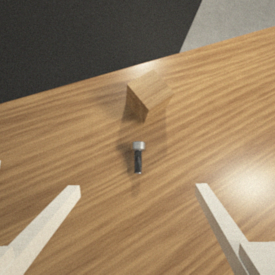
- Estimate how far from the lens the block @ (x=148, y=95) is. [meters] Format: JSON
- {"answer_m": 0.217}
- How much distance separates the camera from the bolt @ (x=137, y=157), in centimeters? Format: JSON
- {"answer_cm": 22.1}
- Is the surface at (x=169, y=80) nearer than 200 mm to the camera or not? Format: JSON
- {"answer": false}
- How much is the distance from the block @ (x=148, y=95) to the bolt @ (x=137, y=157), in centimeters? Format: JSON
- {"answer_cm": 8.5}
